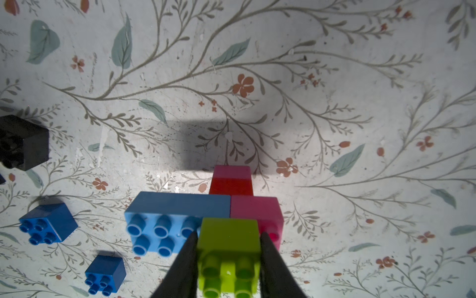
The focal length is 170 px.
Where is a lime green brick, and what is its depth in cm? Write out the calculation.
Pixel: (228, 247)
Edges: (198, 258), (259, 258)
Size in pixels = 259 − 198 = 61 px
Real size ≈ 2.9 cm
Distance from the camera = focal length × real size ÷ size in pixels = 170 × 2.9 ÷ 61 = 8.1 cm
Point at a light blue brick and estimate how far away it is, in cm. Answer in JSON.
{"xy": [162, 216], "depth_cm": 10.0}
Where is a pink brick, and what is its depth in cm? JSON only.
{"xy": [260, 208], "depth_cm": 10.5}
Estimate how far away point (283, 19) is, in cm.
10.9
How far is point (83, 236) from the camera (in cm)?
19.4
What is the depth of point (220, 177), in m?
0.135
